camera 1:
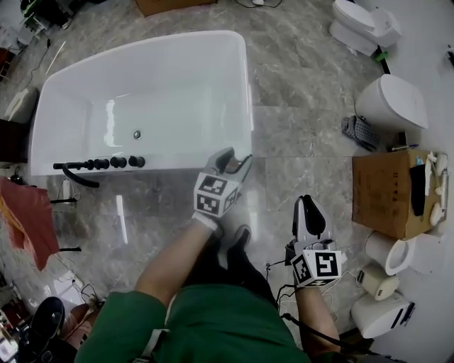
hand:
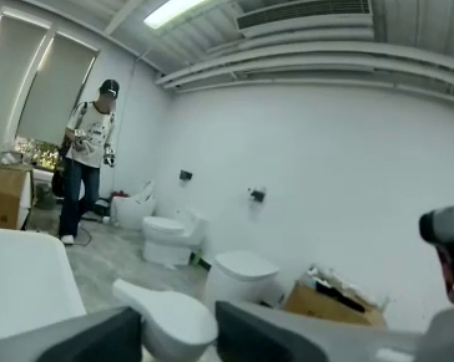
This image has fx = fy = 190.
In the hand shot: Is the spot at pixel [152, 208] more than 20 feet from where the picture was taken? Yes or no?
No.

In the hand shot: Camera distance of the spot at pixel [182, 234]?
Around 6.3 feet.

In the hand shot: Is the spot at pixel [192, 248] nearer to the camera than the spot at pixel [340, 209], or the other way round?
The spot at pixel [340, 209].

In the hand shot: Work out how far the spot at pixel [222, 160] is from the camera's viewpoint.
Around 8.3 feet.

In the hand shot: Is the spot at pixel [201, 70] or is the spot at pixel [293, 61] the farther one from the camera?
The spot at pixel [201, 70].

